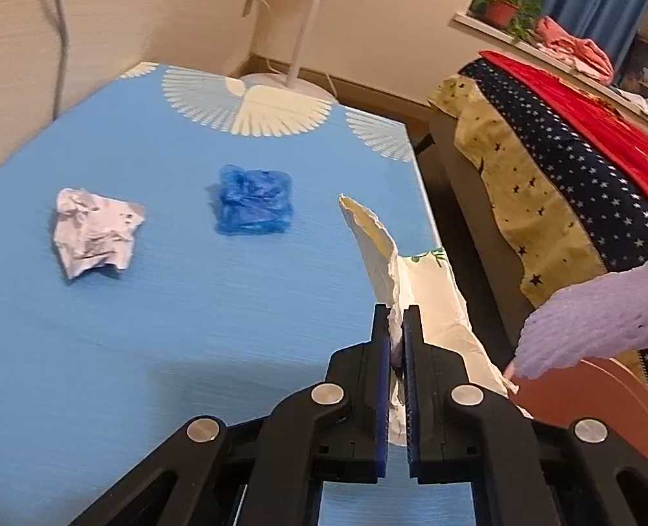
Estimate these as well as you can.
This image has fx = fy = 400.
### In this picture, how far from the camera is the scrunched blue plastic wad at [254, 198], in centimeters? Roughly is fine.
35

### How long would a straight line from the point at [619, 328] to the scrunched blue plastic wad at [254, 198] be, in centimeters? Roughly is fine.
30

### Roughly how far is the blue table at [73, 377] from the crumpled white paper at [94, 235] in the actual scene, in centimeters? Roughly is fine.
11

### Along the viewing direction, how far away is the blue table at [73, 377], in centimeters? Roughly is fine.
21

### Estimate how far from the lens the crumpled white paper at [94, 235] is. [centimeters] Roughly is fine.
27

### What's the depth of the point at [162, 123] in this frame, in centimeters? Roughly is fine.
44

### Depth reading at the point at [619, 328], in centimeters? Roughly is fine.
16

